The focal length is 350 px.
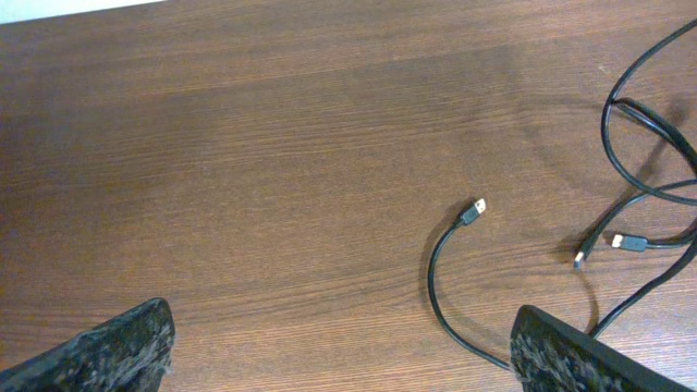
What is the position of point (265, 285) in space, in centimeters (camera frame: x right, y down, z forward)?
(-8.5, 9.0, 35.7)

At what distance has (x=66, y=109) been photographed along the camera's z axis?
0.43m

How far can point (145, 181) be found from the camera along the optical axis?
15.73 inches

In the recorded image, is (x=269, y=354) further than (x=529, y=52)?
No

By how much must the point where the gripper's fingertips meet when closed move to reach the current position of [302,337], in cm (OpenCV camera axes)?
(-4.4, 10.2, 24.6)

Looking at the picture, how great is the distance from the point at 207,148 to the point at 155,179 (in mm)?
68

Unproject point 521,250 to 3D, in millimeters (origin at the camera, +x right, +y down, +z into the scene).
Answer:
(172, 54, 352)

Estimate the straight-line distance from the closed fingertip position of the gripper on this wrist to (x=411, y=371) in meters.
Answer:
0.27

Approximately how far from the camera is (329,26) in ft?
1.46

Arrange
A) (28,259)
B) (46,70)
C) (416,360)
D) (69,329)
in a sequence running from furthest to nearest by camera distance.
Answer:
(46,70) → (28,259) → (69,329) → (416,360)

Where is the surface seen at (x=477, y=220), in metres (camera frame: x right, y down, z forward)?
(0.132, 0.024, 0.364)

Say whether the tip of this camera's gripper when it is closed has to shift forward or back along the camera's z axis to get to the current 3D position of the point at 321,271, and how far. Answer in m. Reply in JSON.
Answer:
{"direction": "forward", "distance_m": 0.263}

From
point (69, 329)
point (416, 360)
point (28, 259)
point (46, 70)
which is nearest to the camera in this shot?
point (416, 360)

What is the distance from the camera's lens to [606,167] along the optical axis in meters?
0.37

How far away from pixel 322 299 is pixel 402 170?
15.9 centimetres

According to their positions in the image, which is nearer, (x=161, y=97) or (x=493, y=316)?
(x=493, y=316)

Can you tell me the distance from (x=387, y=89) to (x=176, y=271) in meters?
0.31

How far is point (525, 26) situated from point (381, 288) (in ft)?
1.18

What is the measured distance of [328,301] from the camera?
349 millimetres

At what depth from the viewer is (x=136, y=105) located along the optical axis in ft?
1.41

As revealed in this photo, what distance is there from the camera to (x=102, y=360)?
66 millimetres

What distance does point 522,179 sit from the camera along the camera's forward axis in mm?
374

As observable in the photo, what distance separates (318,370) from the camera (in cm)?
33.2

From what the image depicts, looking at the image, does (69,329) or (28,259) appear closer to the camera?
(69,329)

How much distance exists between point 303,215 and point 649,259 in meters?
0.35

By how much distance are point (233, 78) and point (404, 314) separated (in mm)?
336

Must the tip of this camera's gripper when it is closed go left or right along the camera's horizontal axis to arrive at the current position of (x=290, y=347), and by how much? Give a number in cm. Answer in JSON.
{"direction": "left", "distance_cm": 5.6}
